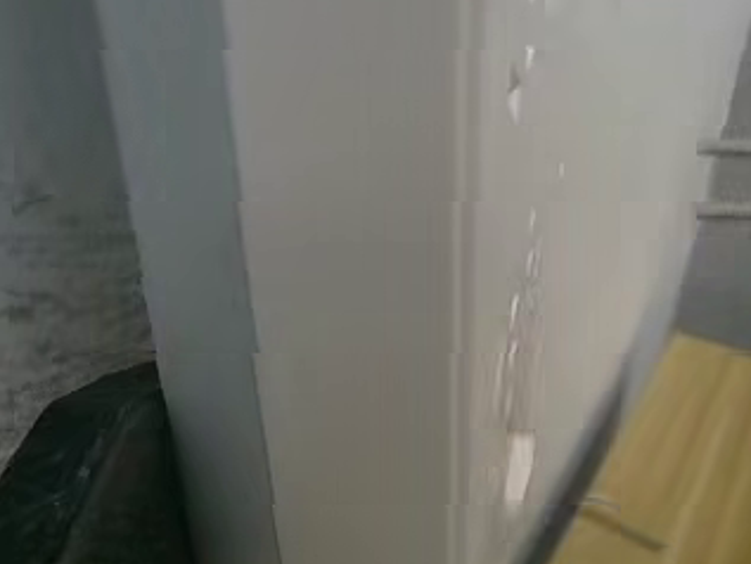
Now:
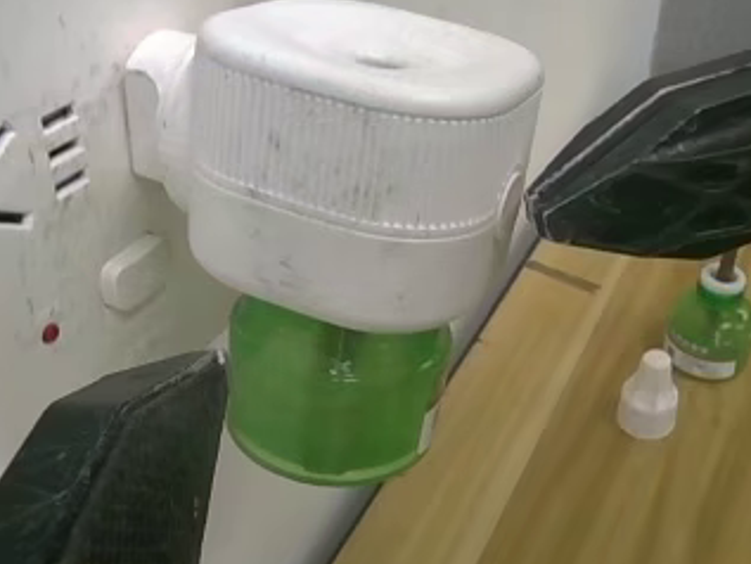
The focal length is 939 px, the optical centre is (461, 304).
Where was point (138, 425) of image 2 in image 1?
on the gripper
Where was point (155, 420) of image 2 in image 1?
on the gripper
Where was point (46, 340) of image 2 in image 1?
out of view
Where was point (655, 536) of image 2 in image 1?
out of view
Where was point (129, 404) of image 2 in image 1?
on the gripper
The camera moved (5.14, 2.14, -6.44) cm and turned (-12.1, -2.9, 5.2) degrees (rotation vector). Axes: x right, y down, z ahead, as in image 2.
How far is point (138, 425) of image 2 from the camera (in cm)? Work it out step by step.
Same point in image 1: it moves with the camera, so can't triangulate
Depth ≈ 7.7 cm
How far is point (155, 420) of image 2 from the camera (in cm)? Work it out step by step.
Same point in image 1: it moves with the camera, so can't triangulate
Depth ≈ 8.0 cm
